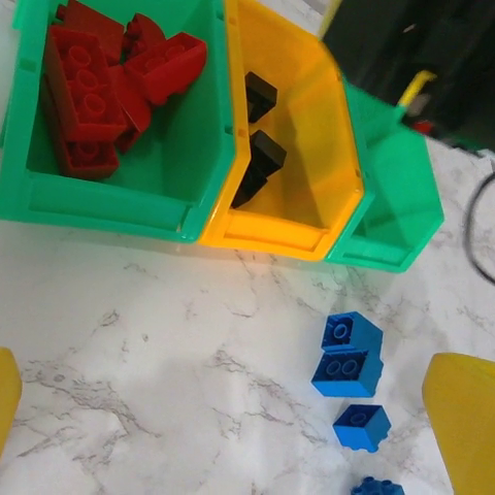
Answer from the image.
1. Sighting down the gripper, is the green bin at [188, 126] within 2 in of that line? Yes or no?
Yes
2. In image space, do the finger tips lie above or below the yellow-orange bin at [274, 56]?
In the image, the finger tips are below the yellow-orange bin at [274, 56].
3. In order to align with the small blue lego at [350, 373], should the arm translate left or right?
For the small blue lego at [350, 373], it's right.
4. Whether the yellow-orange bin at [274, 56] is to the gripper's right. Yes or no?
Yes
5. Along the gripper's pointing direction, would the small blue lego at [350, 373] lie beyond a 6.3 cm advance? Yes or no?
Yes
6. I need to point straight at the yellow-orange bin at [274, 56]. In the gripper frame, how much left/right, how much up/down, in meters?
Move the gripper 0.04 m to the right and 0.04 m up.
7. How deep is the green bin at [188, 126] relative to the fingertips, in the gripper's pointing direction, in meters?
0.21 m along the approach axis.
